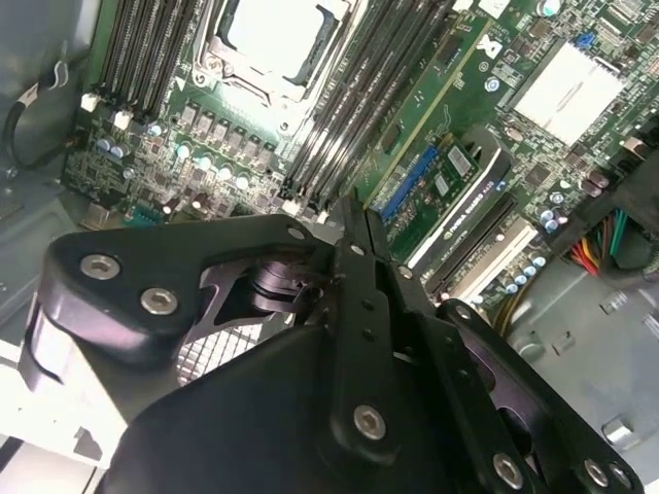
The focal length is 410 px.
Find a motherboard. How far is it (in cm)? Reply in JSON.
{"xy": [319, 90], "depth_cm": 23.8}
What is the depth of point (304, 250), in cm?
12.2
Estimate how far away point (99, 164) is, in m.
0.274
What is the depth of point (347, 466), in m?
0.061
